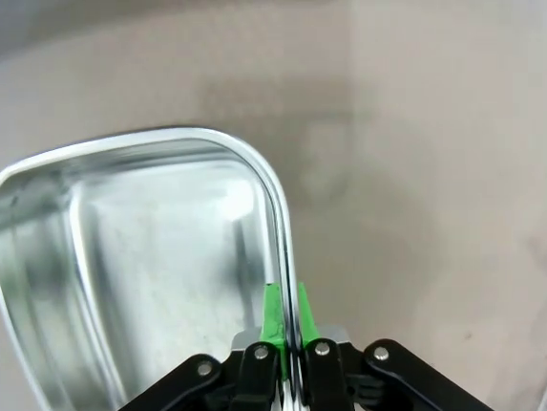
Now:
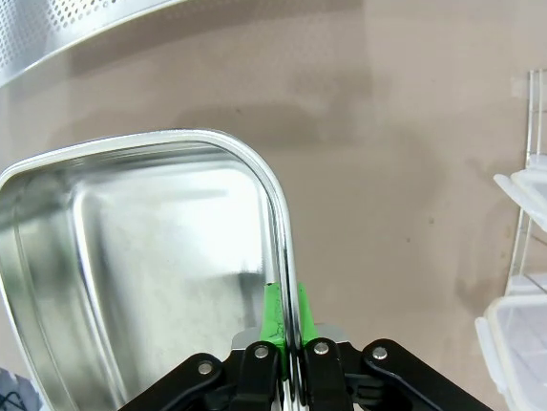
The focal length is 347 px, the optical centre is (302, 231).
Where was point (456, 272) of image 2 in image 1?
[491, 392]
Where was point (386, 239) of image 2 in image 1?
hidden
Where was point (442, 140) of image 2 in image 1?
[492, 204]
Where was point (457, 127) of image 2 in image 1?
[514, 180]
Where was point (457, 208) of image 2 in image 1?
[504, 308]
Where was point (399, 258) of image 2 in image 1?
hidden
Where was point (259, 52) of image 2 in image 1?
[174, 42]
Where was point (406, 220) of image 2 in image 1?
[429, 335]
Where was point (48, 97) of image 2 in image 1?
out of view
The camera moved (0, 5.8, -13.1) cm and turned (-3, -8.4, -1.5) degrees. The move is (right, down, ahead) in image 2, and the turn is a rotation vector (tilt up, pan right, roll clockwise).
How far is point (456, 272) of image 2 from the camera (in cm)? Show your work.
In image 1: (491, 392)
Lens distortion: too large to triangulate
Depth by eye ≈ 29.6 cm
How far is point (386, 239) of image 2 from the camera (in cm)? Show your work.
In image 1: hidden, so can't triangulate
Depth by eye ≈ 29.7 cm
